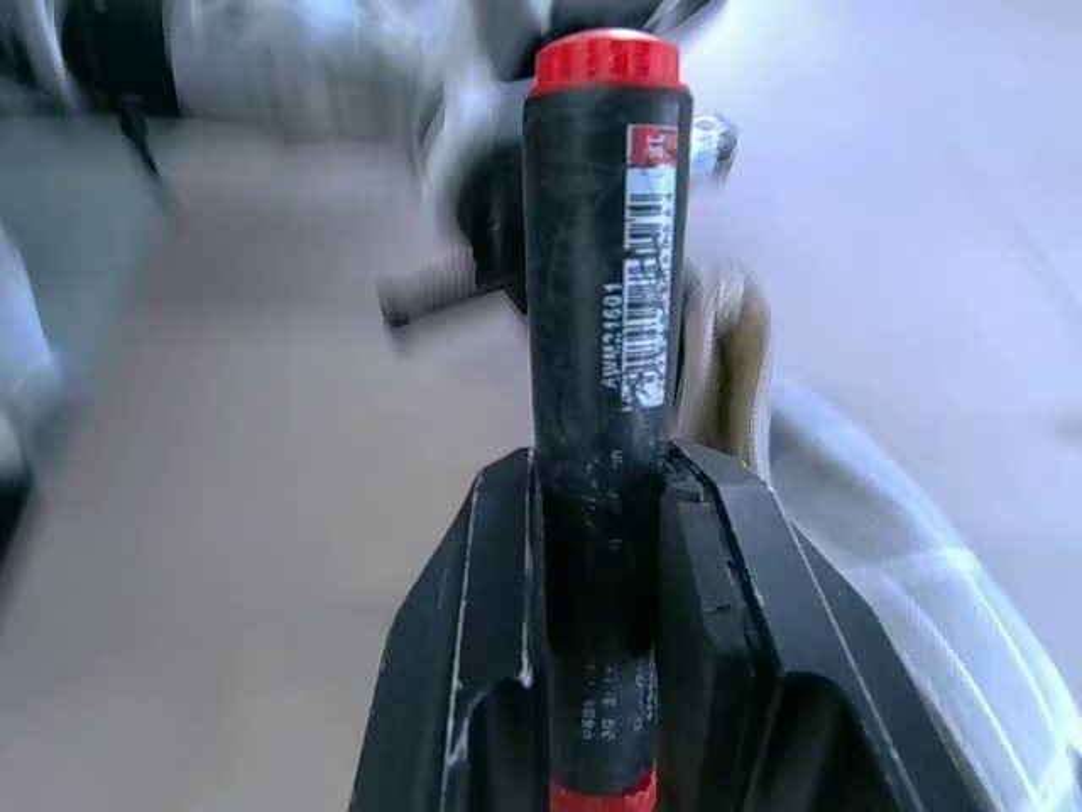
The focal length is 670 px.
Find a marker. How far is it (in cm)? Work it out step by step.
Pixel: (604, 389)
Edges: (535, 421), (670, 421)
Size in the image = 670 - 535 = 135 px
True size ≈ 1.7 cm
Depth = focal length * true size / size in the image = 670 * 1.7 / 135 = 8.4 cm
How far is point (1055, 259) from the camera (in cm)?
27.6
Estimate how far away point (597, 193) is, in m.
0.073
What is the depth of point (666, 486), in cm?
8.3
